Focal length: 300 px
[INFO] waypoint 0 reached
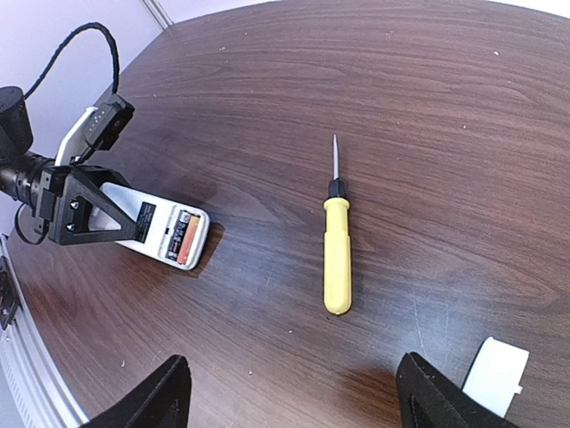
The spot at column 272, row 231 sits 24.6 cm from the camera.
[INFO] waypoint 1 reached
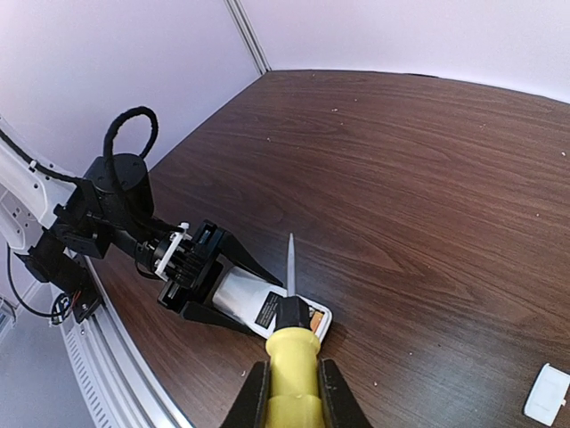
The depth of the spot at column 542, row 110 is 37.1 cm.
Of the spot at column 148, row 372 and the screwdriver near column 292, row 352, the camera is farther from the spot at column 148, row 372.
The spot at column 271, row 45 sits 82.0 cm from the camera.
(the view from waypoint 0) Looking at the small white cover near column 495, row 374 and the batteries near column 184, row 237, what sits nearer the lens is the small white cover.
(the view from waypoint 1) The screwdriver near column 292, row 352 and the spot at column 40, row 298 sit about 74.1 cm from each other.
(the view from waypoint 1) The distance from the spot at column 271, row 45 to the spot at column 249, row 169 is 52.1 cm.
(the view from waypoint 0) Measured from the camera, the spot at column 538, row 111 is 20.8 cm away.
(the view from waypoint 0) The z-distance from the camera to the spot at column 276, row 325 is 20.6 cm.
